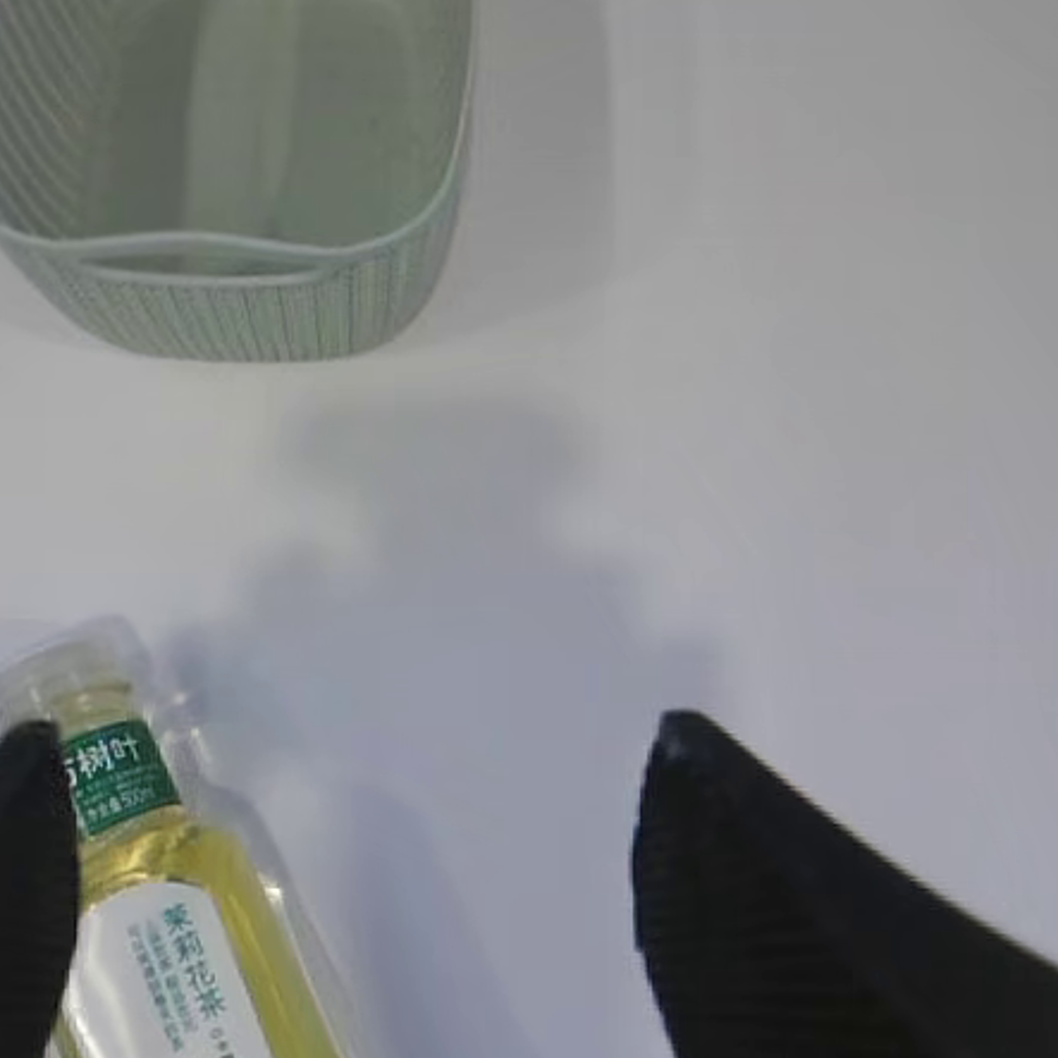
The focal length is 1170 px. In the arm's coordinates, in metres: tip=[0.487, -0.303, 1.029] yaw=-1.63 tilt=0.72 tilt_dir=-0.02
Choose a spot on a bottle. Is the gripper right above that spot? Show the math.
Bottle: at (189, 1020)
Going straight down, the gripper lands at: (363, 822)
Gap right in the image ~ -0.041 m
Gap up in the image ~ -0.048 m
Image right, in the arm's axes = (cos(yaw), sin(yaw)) = (cos(-1.63), sin(-1.63)) = (-0.059, -0.998)
Image up, in the arm's axes = (-sin(yaw), cos(yaw)) = (0.998, -0.059)
Move = gap right * image right + gap up * image up = -0.041 * (-0.059, -0.998) + (-0.048) * (0.998, -0.059) = (-0.045, 0.044) m
Target = tip + move = (0.487, -0.303) + (-0.045, 0.044) = (0.442, -0.259) m
Length of the move = sqrt((-0.045)**2 + 0.044**2) = 0.063 m
Lined up (within 0.02 m)? 0.063 >= 0.02, so no
